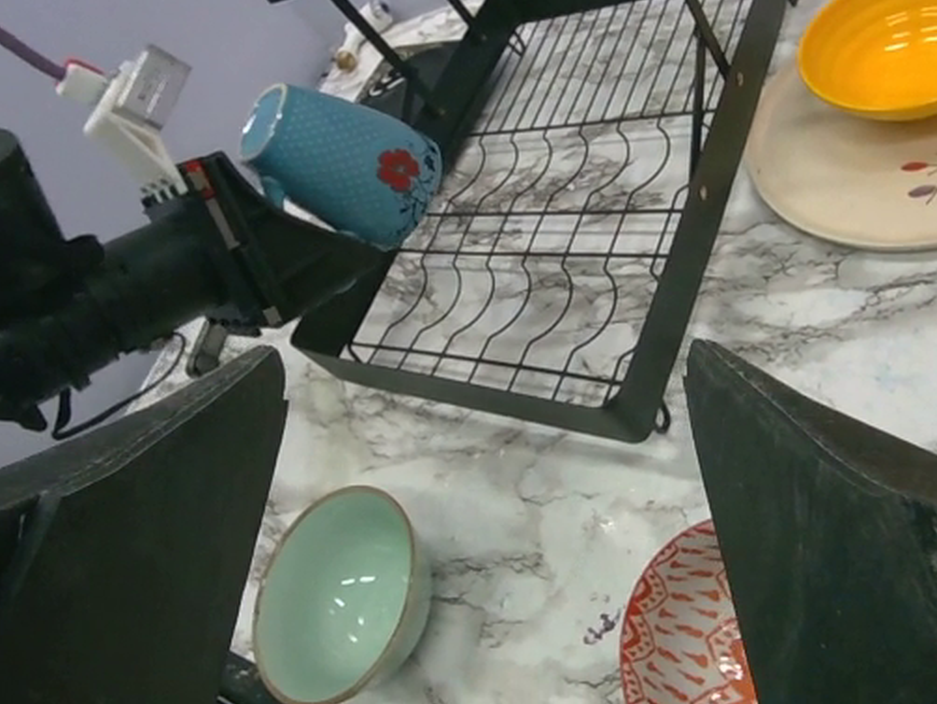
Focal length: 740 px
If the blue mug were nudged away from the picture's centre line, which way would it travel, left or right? Left
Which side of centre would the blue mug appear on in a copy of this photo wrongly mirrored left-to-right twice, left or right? Left
